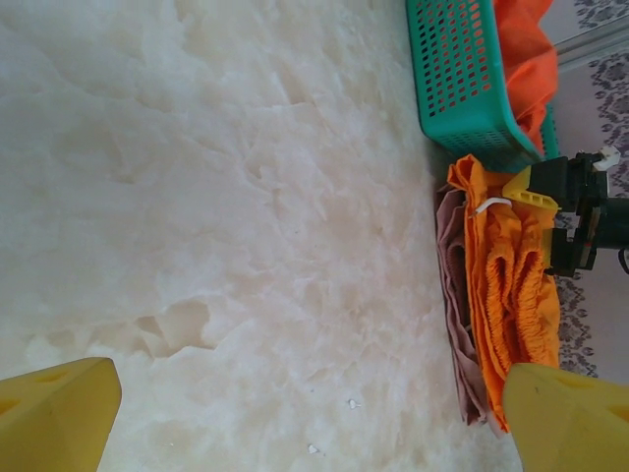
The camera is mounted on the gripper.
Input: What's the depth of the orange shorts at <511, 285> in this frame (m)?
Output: 0.421m.
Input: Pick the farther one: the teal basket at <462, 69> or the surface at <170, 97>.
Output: The teal basket at <462, 69> is farther.
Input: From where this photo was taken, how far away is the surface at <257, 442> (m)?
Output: I'd say 0.218m.
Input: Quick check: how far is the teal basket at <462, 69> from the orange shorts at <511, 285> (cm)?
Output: Roughly 24.5cm in a straight line.
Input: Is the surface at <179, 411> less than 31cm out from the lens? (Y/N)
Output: Y
